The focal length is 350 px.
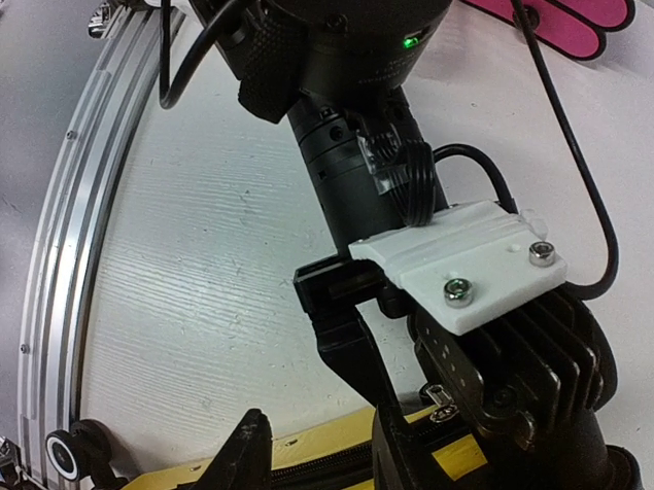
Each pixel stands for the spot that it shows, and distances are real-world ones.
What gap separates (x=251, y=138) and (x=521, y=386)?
11.76 inches

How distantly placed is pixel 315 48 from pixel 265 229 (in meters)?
0.223

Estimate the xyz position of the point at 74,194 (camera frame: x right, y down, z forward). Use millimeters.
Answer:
(-262, -53, 302)

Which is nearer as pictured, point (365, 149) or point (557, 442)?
point (557, 442)

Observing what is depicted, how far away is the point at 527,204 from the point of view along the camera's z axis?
0.290 metres

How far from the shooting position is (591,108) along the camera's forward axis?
300mm

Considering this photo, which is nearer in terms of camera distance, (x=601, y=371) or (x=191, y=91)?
(x=601, y=371)

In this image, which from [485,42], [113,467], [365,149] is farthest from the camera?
[485,42]

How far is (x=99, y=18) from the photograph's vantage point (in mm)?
335

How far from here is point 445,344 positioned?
0.262 ft

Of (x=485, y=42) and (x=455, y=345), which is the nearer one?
(x=455, y=345)

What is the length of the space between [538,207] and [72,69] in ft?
1.790

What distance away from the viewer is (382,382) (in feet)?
0.462

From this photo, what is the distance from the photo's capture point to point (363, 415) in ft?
0.832

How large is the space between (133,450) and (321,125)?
34.2cm

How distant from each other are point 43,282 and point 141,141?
0.603 feet

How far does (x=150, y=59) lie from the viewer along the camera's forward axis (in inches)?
12.66

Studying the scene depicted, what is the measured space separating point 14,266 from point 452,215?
1.430 ft

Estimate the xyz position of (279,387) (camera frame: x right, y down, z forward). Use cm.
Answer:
(-3.9, 11.9, 27.8)

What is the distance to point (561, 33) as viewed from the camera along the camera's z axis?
11.08 inches

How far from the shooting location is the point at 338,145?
141 mm

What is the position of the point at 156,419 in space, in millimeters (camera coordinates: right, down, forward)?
(-159, 163, 278)

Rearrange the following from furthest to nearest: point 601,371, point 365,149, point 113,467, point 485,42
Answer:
point 485,42, point 113,467, point 365,149, point 601,371
